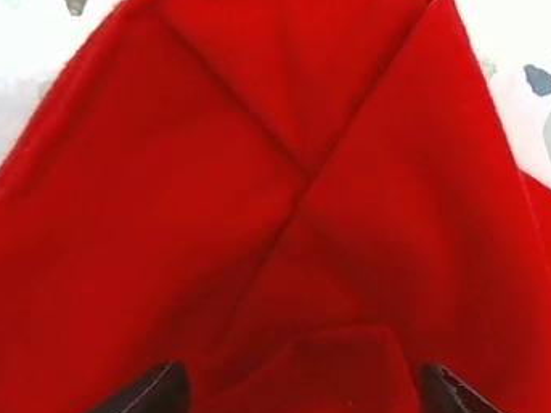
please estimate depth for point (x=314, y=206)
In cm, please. 16.9 cm
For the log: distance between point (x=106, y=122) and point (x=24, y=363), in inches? 2.7 in
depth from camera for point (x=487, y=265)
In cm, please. 16.4 cm
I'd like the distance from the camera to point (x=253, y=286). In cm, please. 17.4 cm
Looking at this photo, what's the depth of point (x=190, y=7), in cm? 15.7 cm
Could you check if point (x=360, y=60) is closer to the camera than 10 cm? no
